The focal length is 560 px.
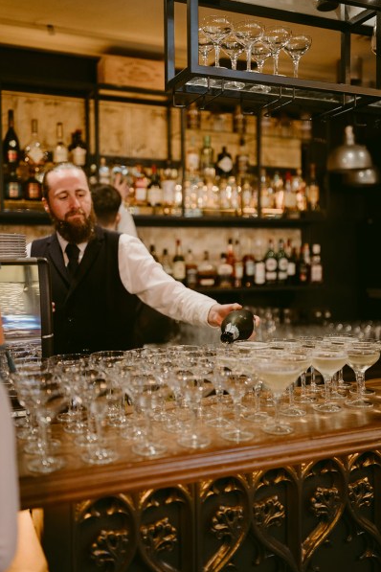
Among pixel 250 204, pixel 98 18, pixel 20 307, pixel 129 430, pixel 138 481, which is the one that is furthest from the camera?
pixel 250 204

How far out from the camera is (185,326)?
14.7 ft

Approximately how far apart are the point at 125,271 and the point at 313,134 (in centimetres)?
287

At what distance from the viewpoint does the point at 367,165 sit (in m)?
4.05

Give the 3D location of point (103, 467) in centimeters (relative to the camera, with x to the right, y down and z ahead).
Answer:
(-21, 43, 135)

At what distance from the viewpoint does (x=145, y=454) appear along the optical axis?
55.6 inches

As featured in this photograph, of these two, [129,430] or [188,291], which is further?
[188,291]

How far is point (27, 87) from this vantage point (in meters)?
4.04

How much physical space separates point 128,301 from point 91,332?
0.28 metres

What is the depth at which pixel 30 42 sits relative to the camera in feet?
14.0

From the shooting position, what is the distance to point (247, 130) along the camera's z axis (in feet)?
16.0

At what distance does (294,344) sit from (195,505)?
73 cm

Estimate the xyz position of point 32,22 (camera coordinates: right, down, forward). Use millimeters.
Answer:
(-1098, -1825, 3909)

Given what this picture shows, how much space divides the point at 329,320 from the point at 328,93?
132 inches

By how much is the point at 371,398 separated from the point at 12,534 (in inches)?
53.4

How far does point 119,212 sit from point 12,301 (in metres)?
2.03

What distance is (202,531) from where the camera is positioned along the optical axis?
1552 mm

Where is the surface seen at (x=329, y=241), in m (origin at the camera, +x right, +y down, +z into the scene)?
(1.33, -0.42, 5.40)

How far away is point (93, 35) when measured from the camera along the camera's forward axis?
4139mm

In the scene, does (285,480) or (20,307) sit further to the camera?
(20,307)

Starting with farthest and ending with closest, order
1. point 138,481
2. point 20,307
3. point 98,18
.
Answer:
point 98,18 → point 20,307 → point 138,481

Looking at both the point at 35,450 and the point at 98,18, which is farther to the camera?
the point at 98,18

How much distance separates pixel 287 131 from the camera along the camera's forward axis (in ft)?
16.6
